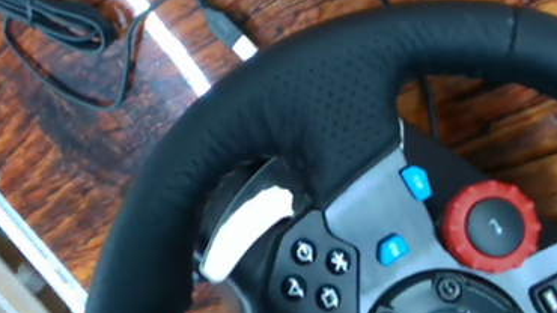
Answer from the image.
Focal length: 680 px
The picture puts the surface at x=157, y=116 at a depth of 47.4 centimeters.
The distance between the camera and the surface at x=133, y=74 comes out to 46.2 centimeters.
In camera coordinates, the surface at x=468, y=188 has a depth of 26.0 centimeters.
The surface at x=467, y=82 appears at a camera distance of 37.8 centimeters.
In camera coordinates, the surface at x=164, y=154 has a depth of 24.7 centimeters.
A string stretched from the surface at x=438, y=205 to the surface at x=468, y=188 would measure 1.8 centimeters.
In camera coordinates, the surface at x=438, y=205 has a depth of 27.5 centimeters.
